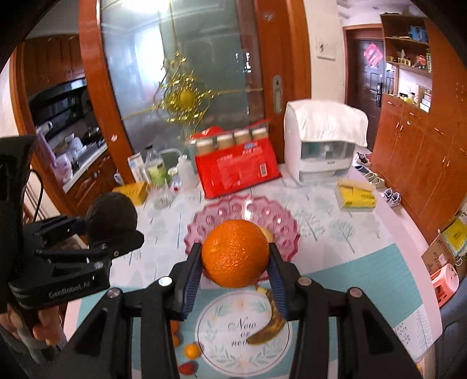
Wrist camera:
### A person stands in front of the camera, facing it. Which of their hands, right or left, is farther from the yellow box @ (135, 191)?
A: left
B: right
A

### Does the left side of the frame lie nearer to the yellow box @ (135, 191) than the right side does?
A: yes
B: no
A

